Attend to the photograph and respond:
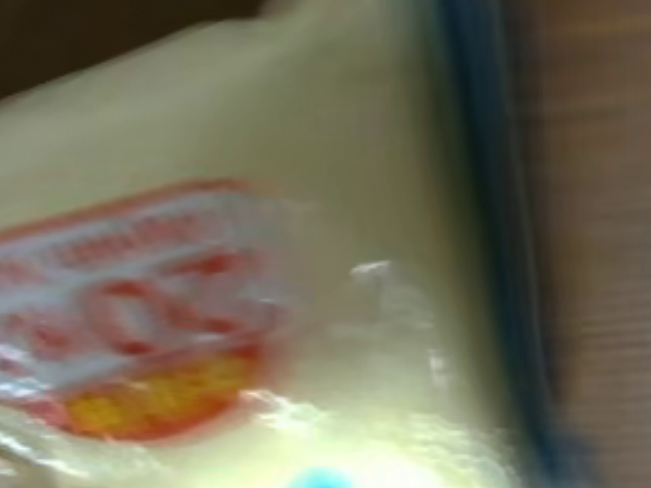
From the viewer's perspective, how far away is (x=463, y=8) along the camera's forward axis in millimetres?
90

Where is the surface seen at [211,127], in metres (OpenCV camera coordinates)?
(-0.014, -0.014, 0.098)

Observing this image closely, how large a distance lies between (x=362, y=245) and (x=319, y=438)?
0.093ft

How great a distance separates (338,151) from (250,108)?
0.012 metres

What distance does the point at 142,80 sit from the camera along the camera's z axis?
101 mm

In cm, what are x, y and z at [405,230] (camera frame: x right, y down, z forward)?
(1.0, -0.2, 9.8)

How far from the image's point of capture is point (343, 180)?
97 mm

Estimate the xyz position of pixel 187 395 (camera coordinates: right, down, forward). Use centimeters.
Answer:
(-1.9, 2.1, 10.6)

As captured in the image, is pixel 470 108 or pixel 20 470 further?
pixel 20 470

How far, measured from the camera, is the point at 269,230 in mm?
99

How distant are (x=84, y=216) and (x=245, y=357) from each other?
0.091ft

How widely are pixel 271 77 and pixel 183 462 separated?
5.5 centimetres

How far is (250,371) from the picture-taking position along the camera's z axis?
0.341 ft

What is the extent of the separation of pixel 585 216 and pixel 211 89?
1.93 inches

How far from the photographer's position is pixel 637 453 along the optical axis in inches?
4.24

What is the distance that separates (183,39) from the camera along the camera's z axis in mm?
101

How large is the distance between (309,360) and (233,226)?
20mm

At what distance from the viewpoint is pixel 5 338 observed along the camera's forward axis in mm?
108

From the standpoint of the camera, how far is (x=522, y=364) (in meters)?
0.105
